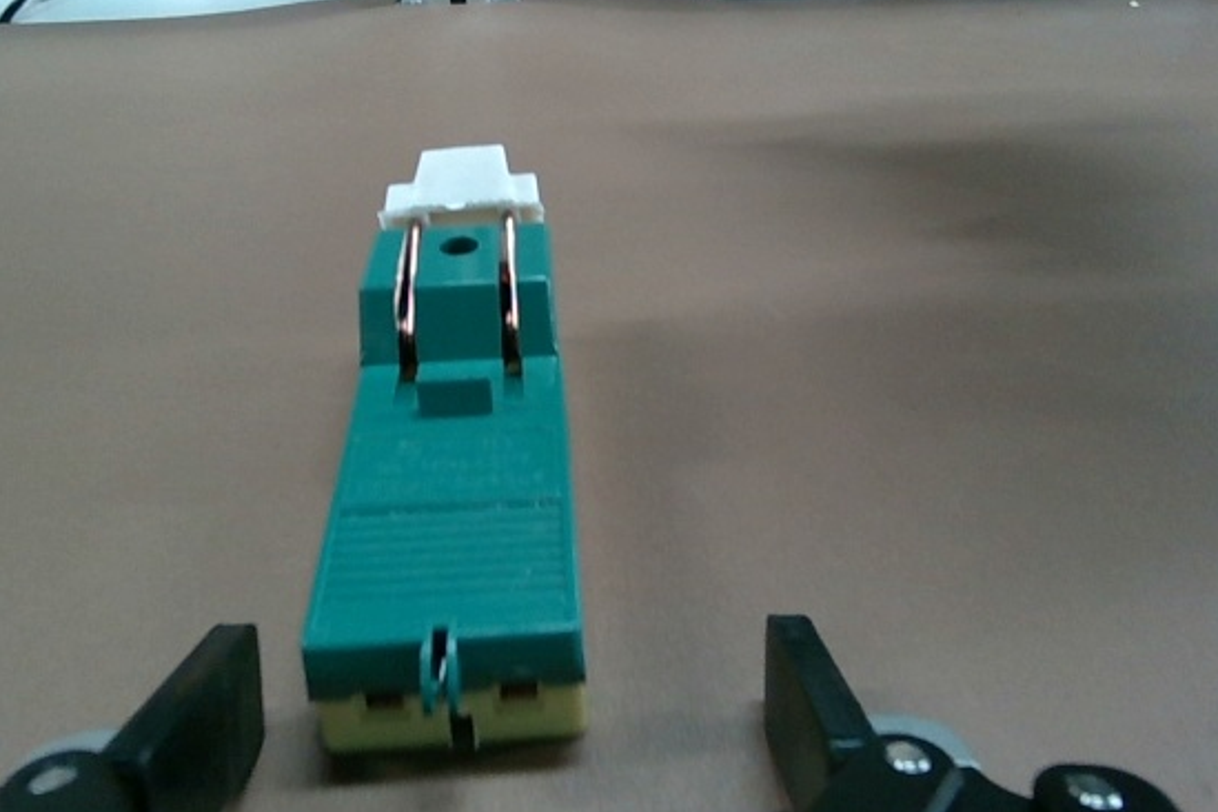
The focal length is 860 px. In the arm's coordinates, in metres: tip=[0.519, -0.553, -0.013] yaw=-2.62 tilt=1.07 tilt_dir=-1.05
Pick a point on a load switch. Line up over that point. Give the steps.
Load switch: pixel (451, 480)
Spot straight below the gripper: (516, 638)
Gap right in the picture ≈ -0.010 m
Gap up in the picture ≈ 0.006 m
Picture right, in the arm's axes = (cos(yaw), sin(yaw)) = (cos(-2.62), sin(-2.62)) = (-0.867, -0.498)
Picture up, in the arm's axes = (-sin(yaw), cos(yaw)) = (0.498, -0.867)
Move = gap right × picture right + gap up × picture up = -0.010 × (-0.867, -0.498) + 0.006 × (0.498, -0.867) = (0.012, 0.000) m
New position = tip + move = (0.519, -0.553) + (0.012, 0.000) = (0.531, -0.553) m
Length of the move = √(0.012² + 0.000²) = 0.012 m
Lined up before the move (within 0.02 m)? 0.012 < 0.02, so yes
